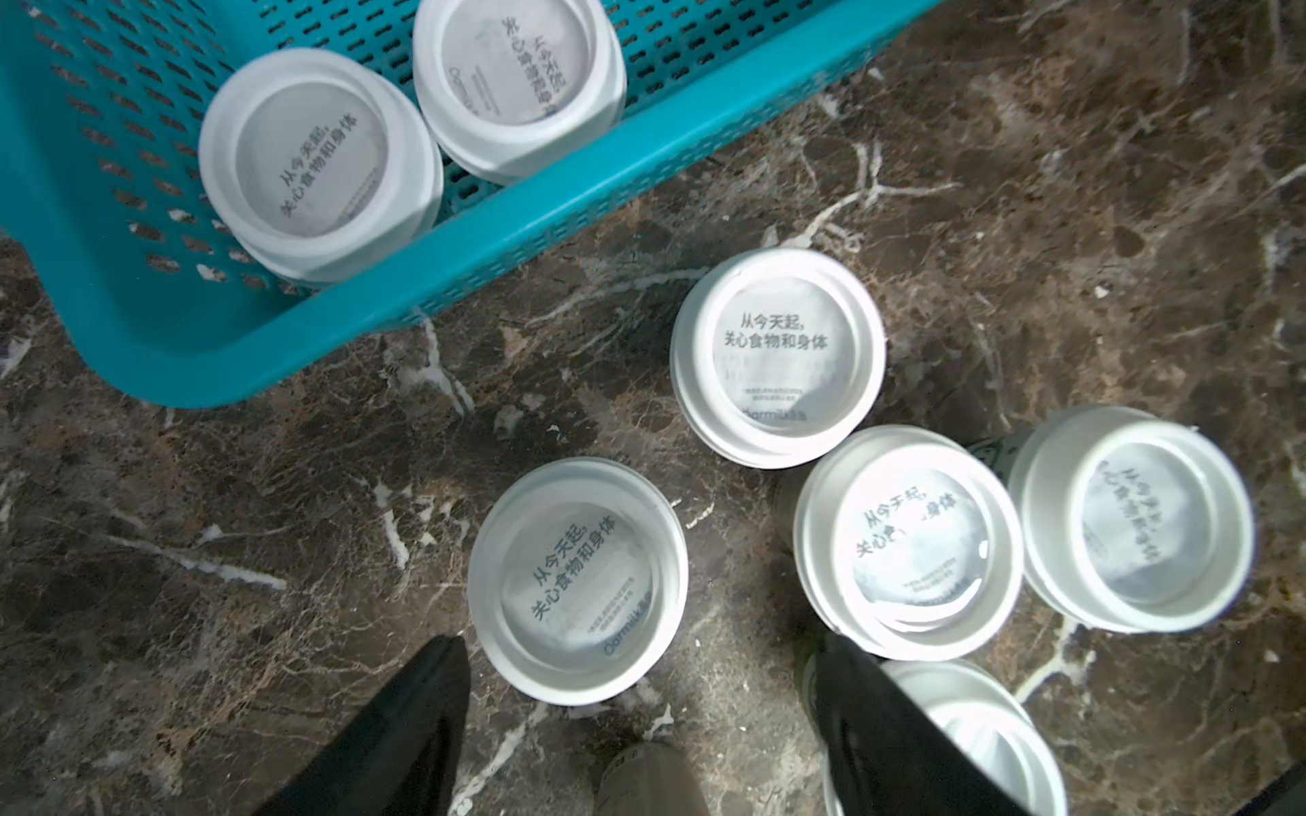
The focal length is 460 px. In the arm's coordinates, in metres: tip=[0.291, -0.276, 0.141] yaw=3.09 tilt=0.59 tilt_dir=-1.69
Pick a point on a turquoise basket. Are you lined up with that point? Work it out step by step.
Turquoise basket: at (281, 339)
Spot straight below the gripper: (635, 582)
Gap right in the image ≈ -0.091 m
Gap up in the image ≈ 0.066 m
Image right, in the arm's axes = (cos(yaw), sin(yaw)) = (cos(3.09), sin(3.09)) = (-0.999, 0.052)
Image up, in the arm's axes = (-sin(yaw), cos(yaw)) = (-0.052, -0.999)
Move = gap right * image right + gap up * image up = -0.091 * (-0.999, 0.052) + 0.066 * (-0.052, -0.999) = (0.087, -0.071) m
Target = tip + move = (0.291, -0.276) + (0.087, -0.071) = (0.378, -0.347) m
Distance to move = sqrt(0.087^2 + (-0.071)^2) = 0.112 m
Lined up (within 0.02 m)? 0.112 >= 0.02, so no
